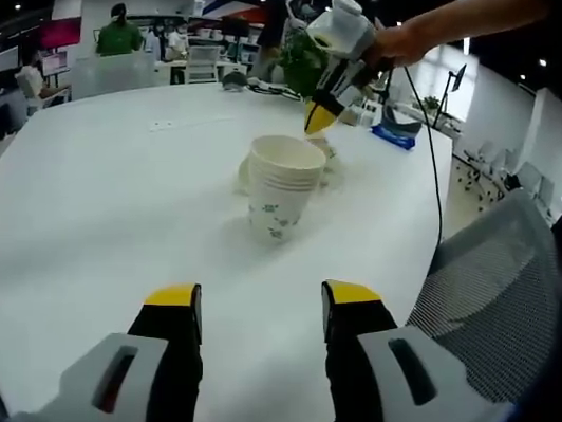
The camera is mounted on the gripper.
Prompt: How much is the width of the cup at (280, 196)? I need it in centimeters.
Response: 5.8 cm

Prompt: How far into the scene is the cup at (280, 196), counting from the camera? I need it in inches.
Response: 7.9 in from the camera.

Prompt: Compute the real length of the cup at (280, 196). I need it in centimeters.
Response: 11.6 cm end to end.

